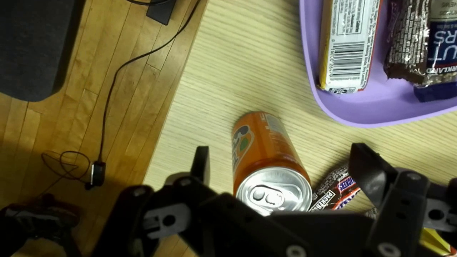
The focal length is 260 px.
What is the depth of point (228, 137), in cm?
28.0
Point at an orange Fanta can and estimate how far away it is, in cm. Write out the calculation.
Position in the image: (264, 142)
Endpoints: (232, 166), (299, 158)
Apparent span = √((299 - 232)² + (166 - 158)²) = 67 px
Real span ≈ 5.1 cm
Depth = focal length × real span / apparent span = 260 × 5.1 / 67 = 19.8 cm
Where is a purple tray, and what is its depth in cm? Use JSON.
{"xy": [371, 114], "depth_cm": 25.2}
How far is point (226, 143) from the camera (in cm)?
28.3
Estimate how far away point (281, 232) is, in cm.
7.5
